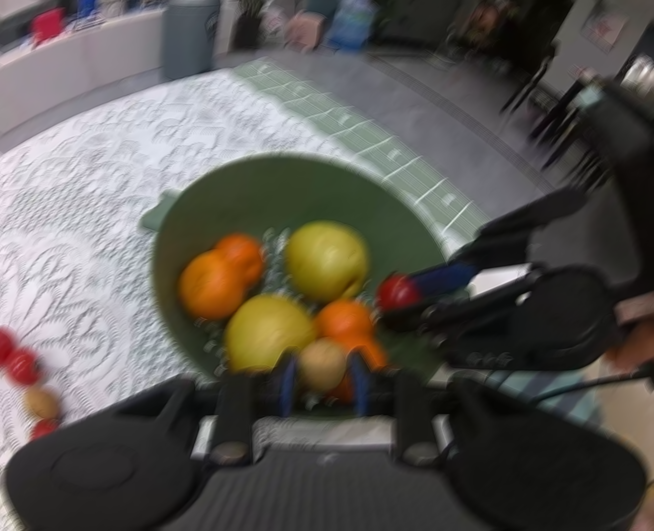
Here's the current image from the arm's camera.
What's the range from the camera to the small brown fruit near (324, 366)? approximately 14.0 centimeters
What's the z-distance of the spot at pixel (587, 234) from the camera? approximately 12.2 centimeters
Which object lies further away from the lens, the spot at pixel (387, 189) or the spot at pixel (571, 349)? the spot at pixel (387, 189)
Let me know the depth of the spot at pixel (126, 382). approximately 19.2 centimeters
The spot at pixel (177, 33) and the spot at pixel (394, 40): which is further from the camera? the spot at pixel (394, 40)
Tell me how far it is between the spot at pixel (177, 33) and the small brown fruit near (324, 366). approximately 145.7 centimeters
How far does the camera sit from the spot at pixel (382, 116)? approximately 144.5 centimeters
